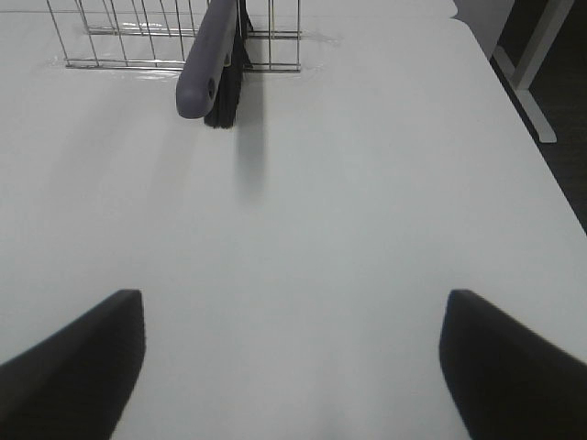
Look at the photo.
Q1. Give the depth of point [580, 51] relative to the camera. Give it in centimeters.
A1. 199.0 cm.

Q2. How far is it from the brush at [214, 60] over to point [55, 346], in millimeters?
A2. Best guess: 334 mm.

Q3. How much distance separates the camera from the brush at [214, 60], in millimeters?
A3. The brush at [214, 60] sits about 385 mm away.

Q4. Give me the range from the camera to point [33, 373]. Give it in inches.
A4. 3.0 in from the camera.

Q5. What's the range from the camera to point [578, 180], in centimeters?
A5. Maybe 148.8 cm.

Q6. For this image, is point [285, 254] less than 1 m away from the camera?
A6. yes

